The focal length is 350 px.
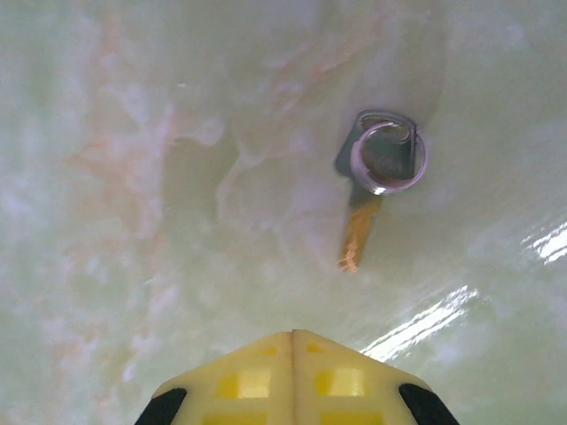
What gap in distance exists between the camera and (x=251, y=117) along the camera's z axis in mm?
115

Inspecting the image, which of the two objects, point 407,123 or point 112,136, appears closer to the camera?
point 407,123

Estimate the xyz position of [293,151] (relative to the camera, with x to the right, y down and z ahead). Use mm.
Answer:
(3, -20, 113)

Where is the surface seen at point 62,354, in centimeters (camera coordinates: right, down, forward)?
(-12.4, 7.9, 19.0)

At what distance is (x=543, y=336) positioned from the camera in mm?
103

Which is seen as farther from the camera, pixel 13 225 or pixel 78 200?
pixel 13 225

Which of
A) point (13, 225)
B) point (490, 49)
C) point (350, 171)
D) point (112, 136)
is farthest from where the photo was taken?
point (13, 225)

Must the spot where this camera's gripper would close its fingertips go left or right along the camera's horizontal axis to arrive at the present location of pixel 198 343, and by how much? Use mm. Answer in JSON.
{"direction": "left", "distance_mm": 41}

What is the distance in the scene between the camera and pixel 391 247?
111 mm

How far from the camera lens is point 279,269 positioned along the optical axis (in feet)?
0.42

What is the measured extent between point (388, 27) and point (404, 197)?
0.158ft

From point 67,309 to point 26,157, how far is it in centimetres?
7.9

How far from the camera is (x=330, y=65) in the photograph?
10.2 centimetres

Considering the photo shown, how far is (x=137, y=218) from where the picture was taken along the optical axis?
5.65 inches

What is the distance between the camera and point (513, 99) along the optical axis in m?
0.09

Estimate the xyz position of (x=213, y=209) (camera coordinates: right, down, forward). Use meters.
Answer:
(-0.027, -0.001, 0.130)

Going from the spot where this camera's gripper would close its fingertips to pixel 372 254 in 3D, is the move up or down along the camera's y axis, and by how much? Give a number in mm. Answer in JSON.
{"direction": "up", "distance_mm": 23}

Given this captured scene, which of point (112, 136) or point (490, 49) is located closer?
point (490, 49)

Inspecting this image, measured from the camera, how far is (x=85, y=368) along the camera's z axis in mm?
186

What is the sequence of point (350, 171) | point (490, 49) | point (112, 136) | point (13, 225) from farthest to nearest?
point (13, 225), point (112, 136), point (350, 171), point (490, 49)

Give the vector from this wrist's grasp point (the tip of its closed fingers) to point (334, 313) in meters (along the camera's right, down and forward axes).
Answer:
(0.016, 0.000, 0.032)

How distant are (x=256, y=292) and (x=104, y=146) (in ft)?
0.28

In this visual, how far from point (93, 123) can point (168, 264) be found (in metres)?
0.07

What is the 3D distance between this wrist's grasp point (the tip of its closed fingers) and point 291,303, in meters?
0.04

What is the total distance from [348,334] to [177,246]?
0.07 meters

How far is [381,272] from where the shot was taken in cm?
11.5

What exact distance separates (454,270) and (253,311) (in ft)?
0.24
